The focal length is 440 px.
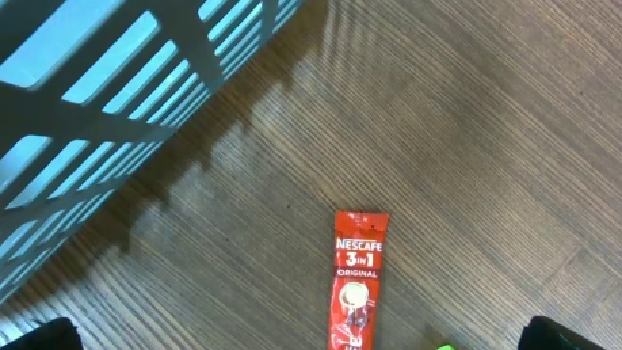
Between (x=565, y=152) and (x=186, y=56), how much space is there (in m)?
0.261

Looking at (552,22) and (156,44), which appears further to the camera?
(552,22)

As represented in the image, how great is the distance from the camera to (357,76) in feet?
0.964

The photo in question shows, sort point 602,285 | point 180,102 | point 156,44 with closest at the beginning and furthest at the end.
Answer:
point 156,44 < point 180,102 < point 602,285

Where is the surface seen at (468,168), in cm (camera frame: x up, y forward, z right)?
(0.4, 29.7, 10.6)

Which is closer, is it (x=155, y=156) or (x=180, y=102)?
(x=180, y=102)

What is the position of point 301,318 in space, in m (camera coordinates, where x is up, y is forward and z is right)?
(-0.095, 0.289, -0.006)

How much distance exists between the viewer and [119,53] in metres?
0.120

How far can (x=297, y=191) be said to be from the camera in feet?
0.952

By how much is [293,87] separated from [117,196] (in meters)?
0.135

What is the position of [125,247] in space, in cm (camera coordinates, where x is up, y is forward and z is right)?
(-4.7, 28.3, -12.1)

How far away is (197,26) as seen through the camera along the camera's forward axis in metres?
0.149

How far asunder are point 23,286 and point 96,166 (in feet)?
0.509

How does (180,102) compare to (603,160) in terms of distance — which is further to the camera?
(603,160)

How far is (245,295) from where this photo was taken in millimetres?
287

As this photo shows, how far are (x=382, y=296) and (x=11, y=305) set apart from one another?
243 mm

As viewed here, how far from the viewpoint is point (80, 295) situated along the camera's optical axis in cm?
28.1

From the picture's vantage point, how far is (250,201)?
0.945 feet

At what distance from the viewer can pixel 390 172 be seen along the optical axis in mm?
294

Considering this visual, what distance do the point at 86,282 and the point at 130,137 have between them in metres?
0.144

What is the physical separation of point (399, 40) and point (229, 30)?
0.489ft

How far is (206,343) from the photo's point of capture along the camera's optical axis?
0.285m

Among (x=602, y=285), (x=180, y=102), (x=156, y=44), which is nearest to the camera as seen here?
(x=156, y=44)
